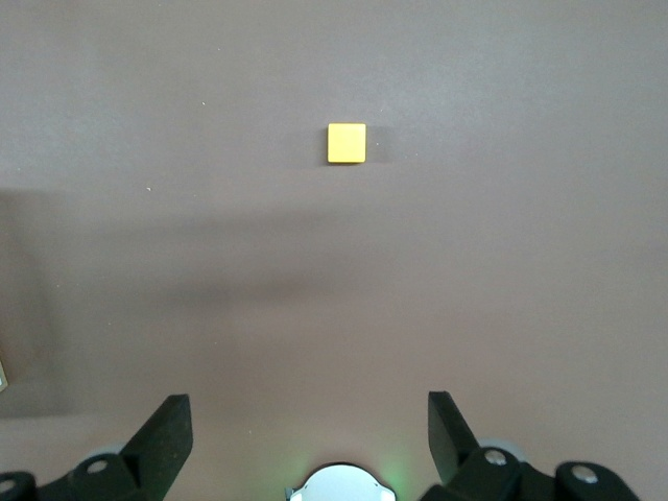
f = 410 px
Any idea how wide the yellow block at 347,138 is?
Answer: 5.0 cm
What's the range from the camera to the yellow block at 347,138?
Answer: 53.6 cm
